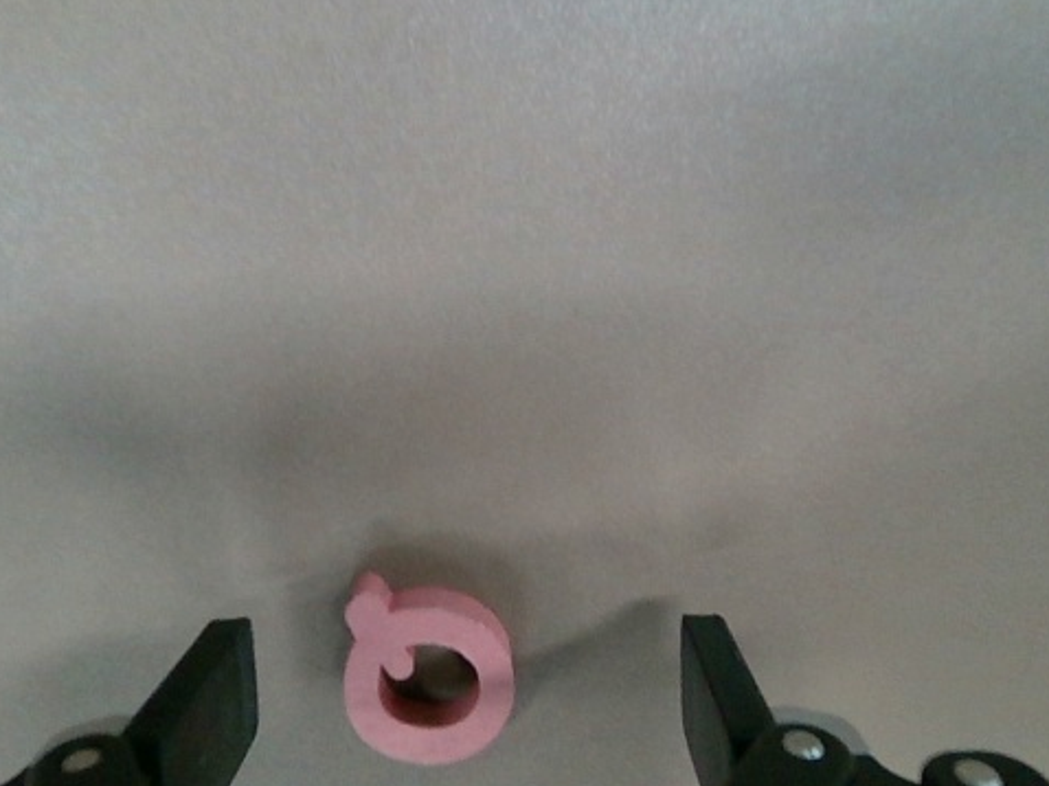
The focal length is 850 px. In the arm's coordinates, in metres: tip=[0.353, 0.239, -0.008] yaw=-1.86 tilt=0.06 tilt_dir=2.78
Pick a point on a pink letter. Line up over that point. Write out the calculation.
Pink letter: pixel (431, 675)
Spot straight below the gripper: (467, 642)
Gap right in the image: about -0.007 m
Gap up in the image: about -0.006 m
Image right, in the arm's axes = (cos(yaw), sin(yaw)) = (cos(-1.86), sin(-1.86)) = (-0.285, -0.958)
Image up, in the arm's axes = (-sin(yaw), cos(yaw)) = (0.958, -0.285)
Move = gap right * image right + gap up * image up = -0.007 * (-0.285, -0.958) + (-0.006) * (0.958, -0.285) = (-0.004, 0.008) m
Goal = tip + move = (0.353, 0.239) + (-0.004, 0.008) = (0.349, 0.247) m
Distance to move = sqrt((-0.004)^2 + 0.008^2) = 0.009 m
Lined up to begin with (within 0.02 m)? 0.009 < 0.02, so yes
